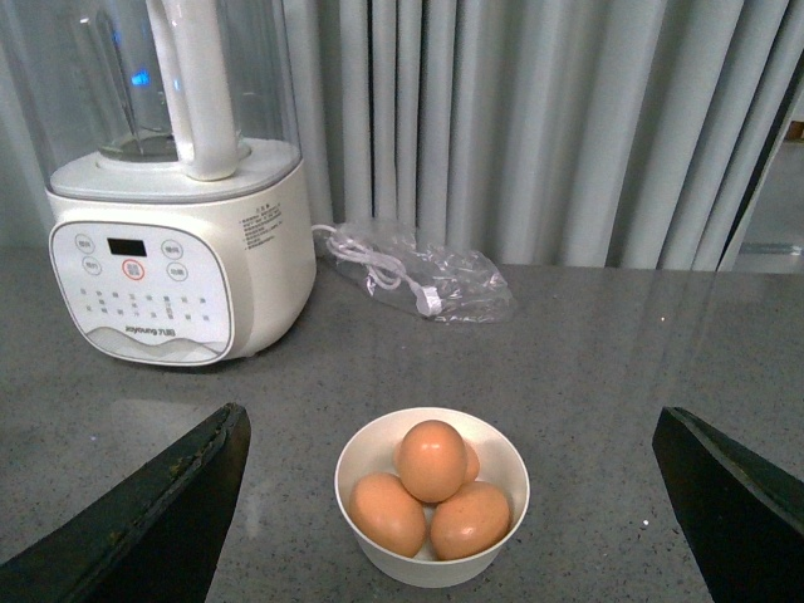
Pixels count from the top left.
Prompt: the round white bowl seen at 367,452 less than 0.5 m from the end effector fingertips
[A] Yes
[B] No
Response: [A] Yes

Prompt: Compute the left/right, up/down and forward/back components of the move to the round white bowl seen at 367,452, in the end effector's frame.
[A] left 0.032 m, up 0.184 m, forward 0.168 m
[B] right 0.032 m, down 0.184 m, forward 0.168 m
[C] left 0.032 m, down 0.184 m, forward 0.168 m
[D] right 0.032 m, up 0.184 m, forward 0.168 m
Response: [C] left 0.032 m, down 0.184 m, forward 0.168 m

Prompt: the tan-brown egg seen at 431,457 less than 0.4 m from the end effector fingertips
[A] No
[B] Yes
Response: [B] Yes

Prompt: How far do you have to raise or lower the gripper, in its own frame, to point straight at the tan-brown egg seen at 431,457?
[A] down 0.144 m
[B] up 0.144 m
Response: [A] down 0.144 m

